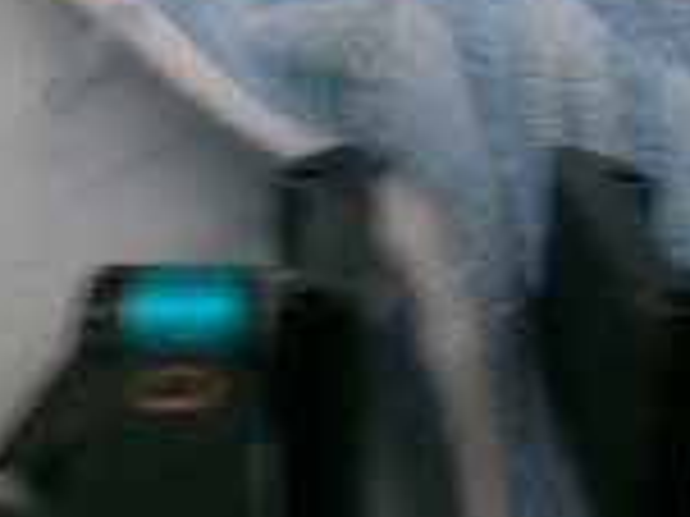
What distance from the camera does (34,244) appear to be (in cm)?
11.5

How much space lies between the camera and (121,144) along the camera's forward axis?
4.79 inches

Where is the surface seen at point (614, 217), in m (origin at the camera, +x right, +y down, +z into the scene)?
(0.023, -0.004, 0.083)

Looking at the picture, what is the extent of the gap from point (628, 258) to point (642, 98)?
3.4cm

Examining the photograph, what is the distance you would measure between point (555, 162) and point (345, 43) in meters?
0.026

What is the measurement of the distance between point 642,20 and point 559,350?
4.8 cm

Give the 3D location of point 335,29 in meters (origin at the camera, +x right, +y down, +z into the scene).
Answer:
(-0.001, -0.024, 0.104)

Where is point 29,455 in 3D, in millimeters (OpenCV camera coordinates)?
(-21, 13, 66)

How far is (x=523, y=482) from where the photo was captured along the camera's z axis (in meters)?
0.088

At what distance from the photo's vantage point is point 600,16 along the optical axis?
0.378 feet

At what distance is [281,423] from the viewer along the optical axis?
7.5 cm

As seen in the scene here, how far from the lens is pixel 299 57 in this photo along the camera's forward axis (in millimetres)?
105

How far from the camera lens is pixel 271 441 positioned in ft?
0.249

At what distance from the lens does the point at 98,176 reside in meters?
0.120

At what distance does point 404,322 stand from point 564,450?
1.8 centimetres

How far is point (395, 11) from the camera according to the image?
10.5 centimetres
